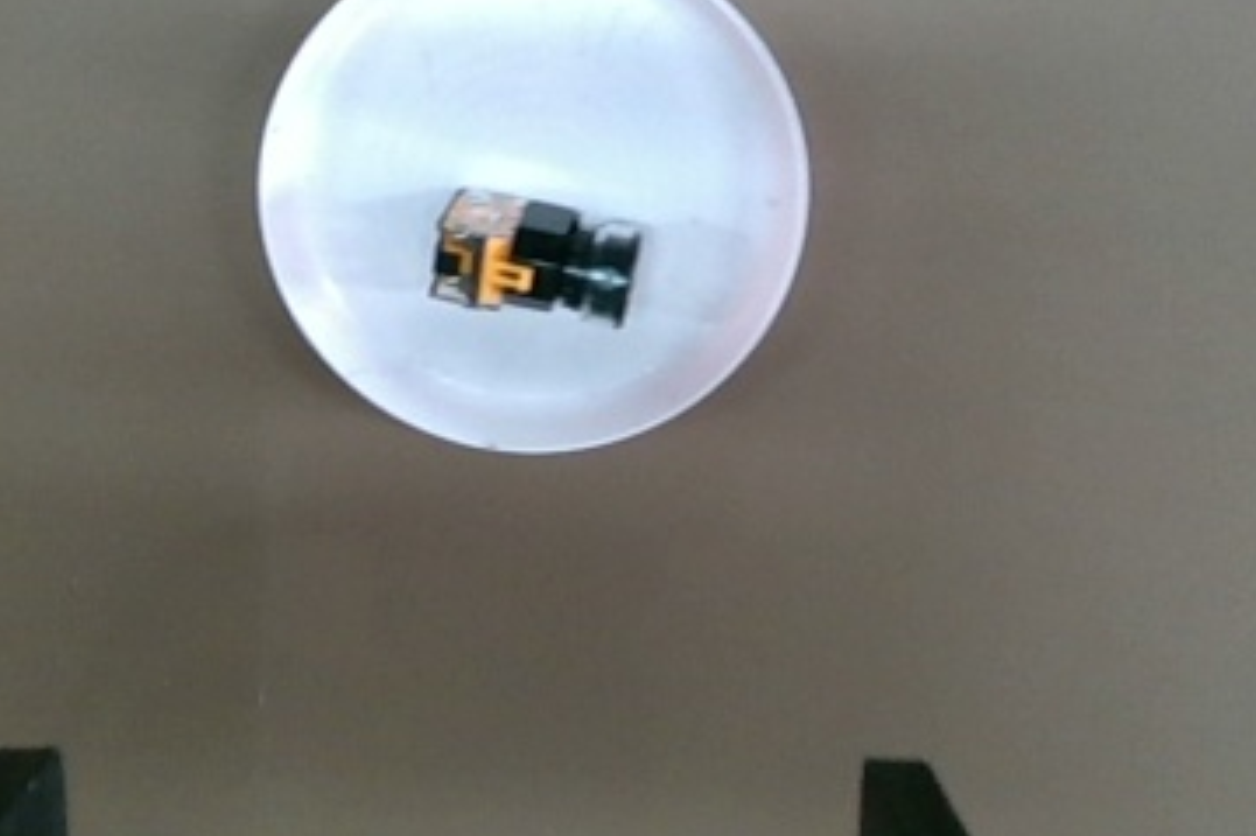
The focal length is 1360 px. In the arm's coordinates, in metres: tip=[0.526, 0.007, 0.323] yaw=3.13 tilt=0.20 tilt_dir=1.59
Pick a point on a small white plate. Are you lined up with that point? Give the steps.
Small white plate: pixel (544, 64)
Going straight down, the gripper lands at: (516, 179)
Gap right in the picture ~ 0.010 m
Gap up in the picture ~ 0.040 m
Picture right, in the arm's axes = (cos(yaw), sin(yaw)) = (cos(3.13), sin(3.13)) = (-1.000, 0.012)
Picture up, in the arm's axes = (-sin(yaw), cos(yaw)) = (-0.012, -1.000)
Move = gap right * picture right + gap up * picture up = 0.010 * (-1.000, 0.012) + 0.040 * (-0.012, -1.000) = (-0.010, -0.040) m
New position = tip + move = (0.526, 0.007) + (-0.010, -0.040) = (0.516, -0.033) m
Length of the move = sqrt((-0.010)**2 + (-0.040)**2) = 0.041 m
Lined up (within 0.02 m)? 0.041 >= 0.02, so no
